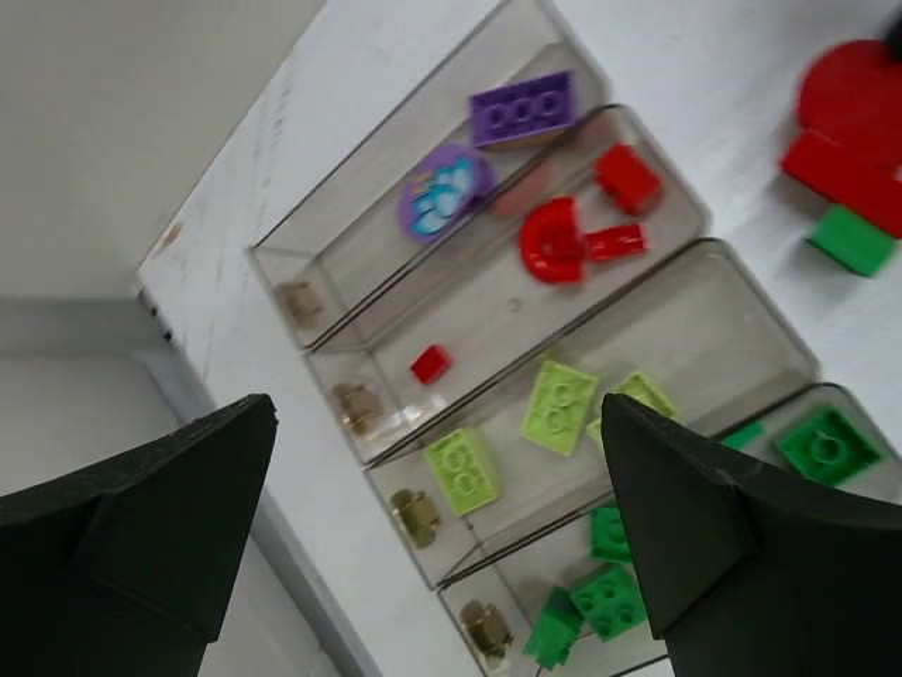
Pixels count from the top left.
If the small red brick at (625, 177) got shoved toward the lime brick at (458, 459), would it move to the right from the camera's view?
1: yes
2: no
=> 2
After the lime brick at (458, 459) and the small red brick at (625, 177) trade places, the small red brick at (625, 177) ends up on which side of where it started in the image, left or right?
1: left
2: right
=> 1
